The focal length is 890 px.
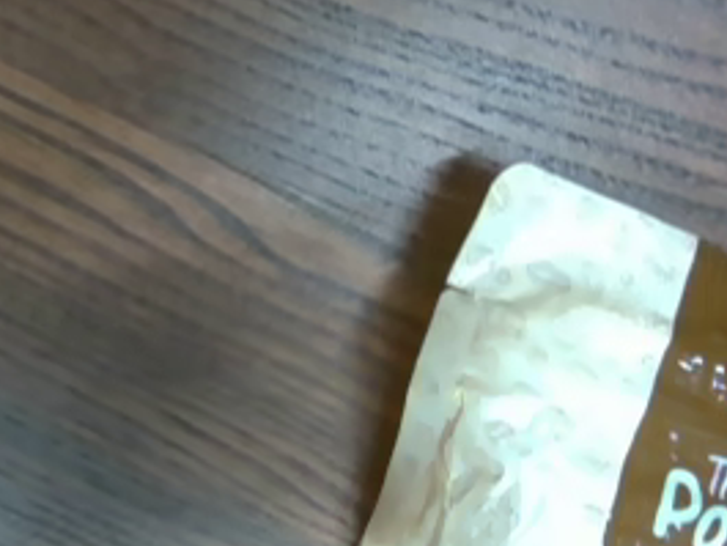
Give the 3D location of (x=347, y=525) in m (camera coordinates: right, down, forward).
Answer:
(-0.005, 0.060, 0.215)

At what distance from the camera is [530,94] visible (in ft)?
0.675

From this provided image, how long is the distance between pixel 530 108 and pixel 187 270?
0.270ft

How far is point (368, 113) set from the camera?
19.9cm

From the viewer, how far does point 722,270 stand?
0.198 meters

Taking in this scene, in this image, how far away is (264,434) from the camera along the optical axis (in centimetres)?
20.7

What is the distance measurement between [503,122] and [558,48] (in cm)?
1.9

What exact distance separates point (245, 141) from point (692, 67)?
0.097 metres

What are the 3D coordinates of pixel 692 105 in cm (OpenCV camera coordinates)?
(6.9, -3.6, 21.3)

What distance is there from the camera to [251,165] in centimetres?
19.6

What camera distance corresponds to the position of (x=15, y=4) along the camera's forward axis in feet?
0.590

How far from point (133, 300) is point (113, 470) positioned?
4.1cm

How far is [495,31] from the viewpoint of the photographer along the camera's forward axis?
0.202m

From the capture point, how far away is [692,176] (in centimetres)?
21.6

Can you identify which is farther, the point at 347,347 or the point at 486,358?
the point at 347,347

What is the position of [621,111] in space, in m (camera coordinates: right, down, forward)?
(0.054, -0.035, 0.210)

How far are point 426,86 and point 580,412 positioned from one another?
75mm

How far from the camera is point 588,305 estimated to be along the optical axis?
7.40 inches

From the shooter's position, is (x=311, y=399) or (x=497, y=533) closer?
(x=497, y=533)
